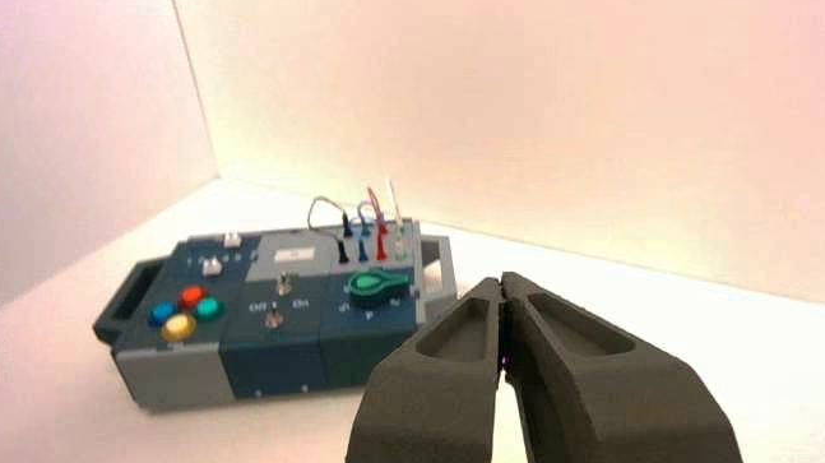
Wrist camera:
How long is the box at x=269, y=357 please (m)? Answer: 0.386 metres.
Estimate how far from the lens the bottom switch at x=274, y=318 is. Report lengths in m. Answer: 0.578 metres.
